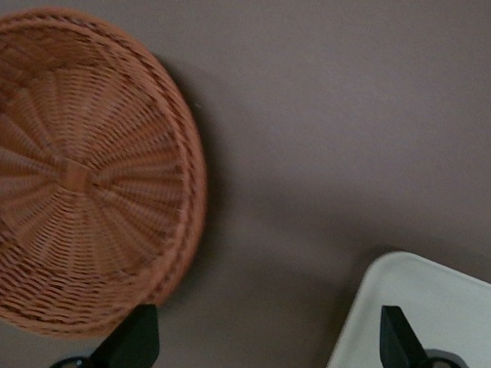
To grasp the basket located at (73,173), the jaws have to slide left.
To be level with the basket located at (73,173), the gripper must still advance 22 centimeters.
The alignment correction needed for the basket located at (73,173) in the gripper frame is 21 centimeters left and 3 centimeters up.
